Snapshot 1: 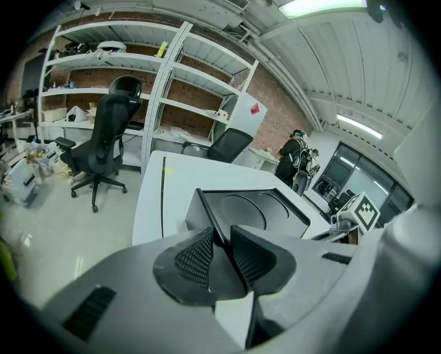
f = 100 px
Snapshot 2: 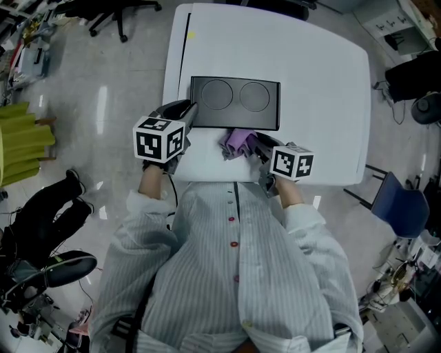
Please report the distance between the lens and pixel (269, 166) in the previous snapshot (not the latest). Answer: Roughly 101.2 inches.
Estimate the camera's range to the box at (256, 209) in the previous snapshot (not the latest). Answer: The camera is 7.4 inches from the box at (256, 209) in the previous snapshot (not the latest).
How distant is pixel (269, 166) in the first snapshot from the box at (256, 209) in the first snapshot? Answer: Approximately 105.5 inches.
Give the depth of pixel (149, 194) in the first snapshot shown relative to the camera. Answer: Looks like 8.1 inches.
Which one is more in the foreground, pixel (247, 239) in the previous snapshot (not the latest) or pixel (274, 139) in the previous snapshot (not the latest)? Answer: The closer one is pixel (247, 239) in the previous snapshot (not the latest).
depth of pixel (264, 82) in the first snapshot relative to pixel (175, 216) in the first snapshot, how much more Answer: Pixel (264, 82) in the first snapshot sits 62.0 inches further back.
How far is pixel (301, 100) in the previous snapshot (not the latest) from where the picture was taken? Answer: Pixel (301, 100) in the previous snapshot (not the latest) sits about 79.9 inches away.
